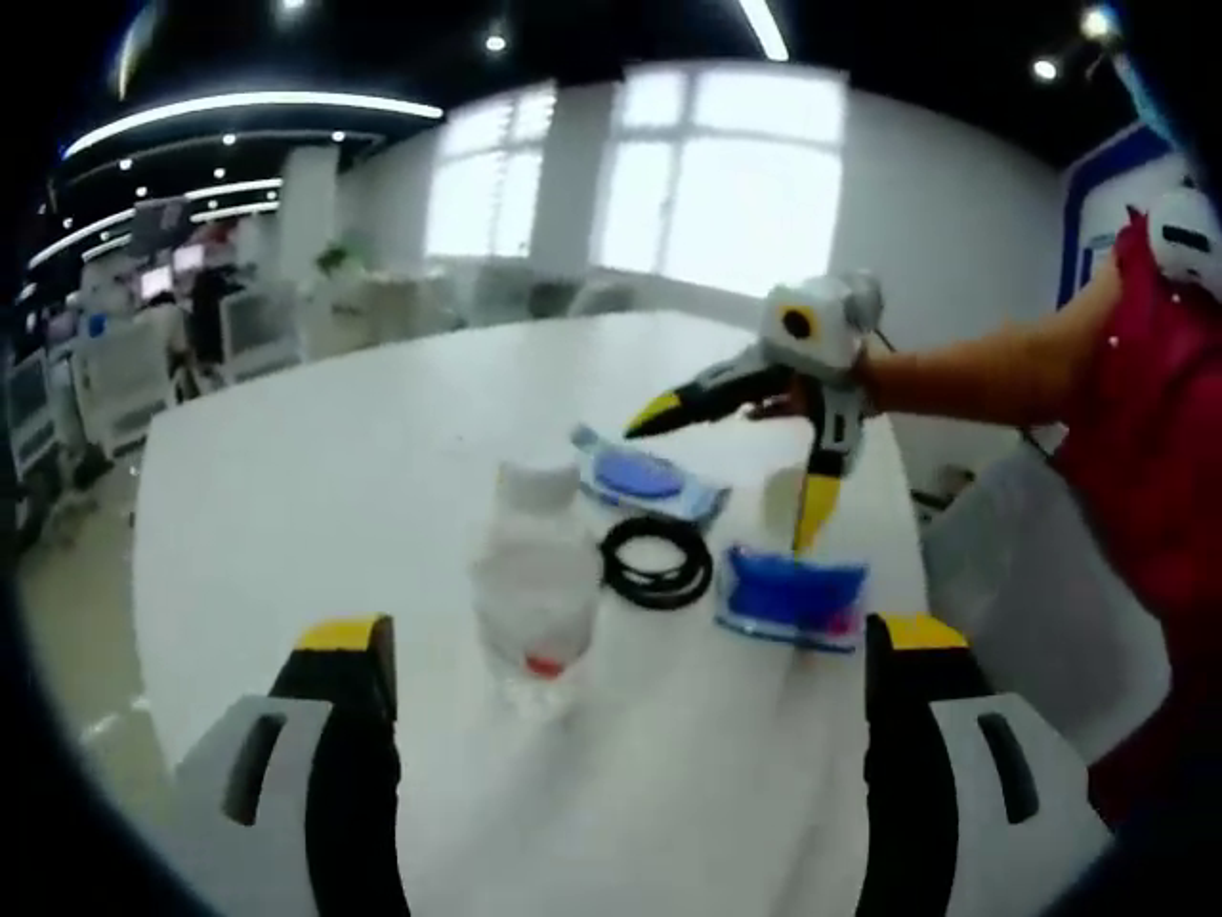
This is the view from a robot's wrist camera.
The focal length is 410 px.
Along the viewing direction, how far away is the white cap? Answer in millimetres. Format: JSON
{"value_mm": 141}
I'd like the real length of the white cap, please. Answer in millimetres. Format: JSON
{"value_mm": 30}
